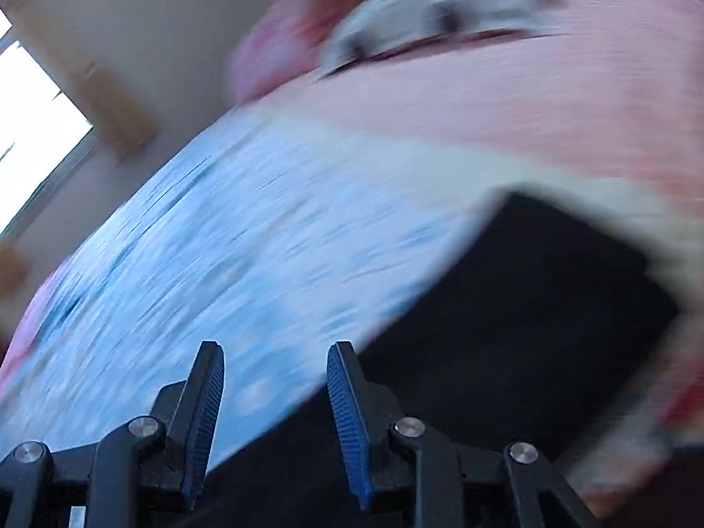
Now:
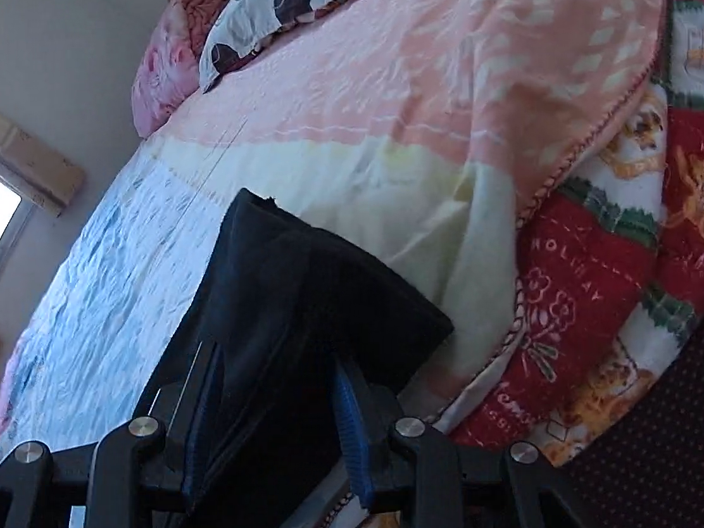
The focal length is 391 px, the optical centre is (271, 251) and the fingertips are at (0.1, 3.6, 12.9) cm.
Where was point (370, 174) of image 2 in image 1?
[617, 210]
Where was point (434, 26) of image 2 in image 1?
[643, 103]
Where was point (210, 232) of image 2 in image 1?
[399, 211]
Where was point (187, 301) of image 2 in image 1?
[378, 272]
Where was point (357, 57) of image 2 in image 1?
[553, 98]
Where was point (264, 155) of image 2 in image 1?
[455, 157]
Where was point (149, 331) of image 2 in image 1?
[298, 296]
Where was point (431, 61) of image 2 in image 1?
[651, 133]
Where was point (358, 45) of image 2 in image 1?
[549, 86]
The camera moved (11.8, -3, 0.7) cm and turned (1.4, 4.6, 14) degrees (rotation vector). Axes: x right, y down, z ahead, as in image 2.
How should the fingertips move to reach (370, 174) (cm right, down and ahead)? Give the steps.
Same point in image 1: (617, 210)
Lens distortion: too large to triangulate
Estimated depth: about 13.7 cm
Right of the camera: about 3.6 cm
Down from the camera: about -2.8 cm
From the fingertips = (right, down, depth) - fingertips = (3.6, -2.8, 13.7) - (0.1, 3.6, 12.9) = (3.5, -6.4, 0.8) cm
Between the fingers? no
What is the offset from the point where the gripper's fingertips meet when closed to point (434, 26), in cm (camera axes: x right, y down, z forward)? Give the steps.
Same point in image 1: (643, 103)
Lens distortion: too large to triangulate
Estimated depth: about 16.1 cm
Right of the camera: about 8.2 cm
Down from the camera: about -11.4 cm
From the fingertips = (right, down, depth) - fingertips = (8.2, -11.4, 16.1) - (0.1, 3.6, 12.9) = (8.1, -15.0, 3.2) cm
Between the fingers? no
